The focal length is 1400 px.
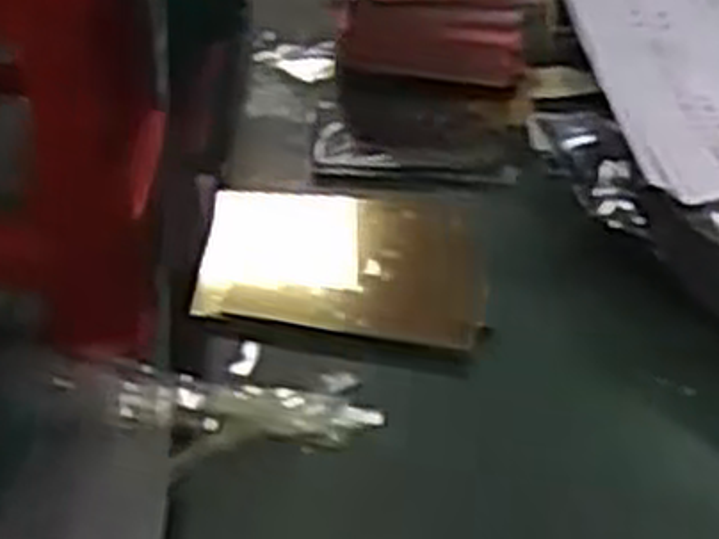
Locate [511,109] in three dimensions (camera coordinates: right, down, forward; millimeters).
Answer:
(75, -79, 687)

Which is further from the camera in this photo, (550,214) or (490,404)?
(550,214)

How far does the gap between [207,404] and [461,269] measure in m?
0.139

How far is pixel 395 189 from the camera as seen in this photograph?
63.0 centimetres

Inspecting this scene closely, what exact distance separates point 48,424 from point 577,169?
985mm

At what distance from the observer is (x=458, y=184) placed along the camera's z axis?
2.056ft

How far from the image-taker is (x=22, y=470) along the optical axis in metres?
1.439

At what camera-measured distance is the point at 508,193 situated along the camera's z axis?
24.28 inches

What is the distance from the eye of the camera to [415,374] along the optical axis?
0.526m

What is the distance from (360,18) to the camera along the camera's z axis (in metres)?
0.686

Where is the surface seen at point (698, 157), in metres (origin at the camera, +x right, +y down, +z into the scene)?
(0.142, -0.047, 0.574)

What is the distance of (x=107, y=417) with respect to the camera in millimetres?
1471

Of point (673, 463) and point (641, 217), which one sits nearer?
point (673, 463)

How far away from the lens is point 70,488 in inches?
55.81

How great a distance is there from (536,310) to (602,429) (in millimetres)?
82

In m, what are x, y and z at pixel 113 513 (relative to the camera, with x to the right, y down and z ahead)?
(-0.234, 0.232, 1.384)

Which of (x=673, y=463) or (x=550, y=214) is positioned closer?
(x=673, y=463)

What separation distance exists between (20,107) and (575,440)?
1.300 metres

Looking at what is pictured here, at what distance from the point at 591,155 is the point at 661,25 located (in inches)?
3.04

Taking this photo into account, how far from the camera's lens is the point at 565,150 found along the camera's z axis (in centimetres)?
61.1

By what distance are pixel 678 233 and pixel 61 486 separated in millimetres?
984
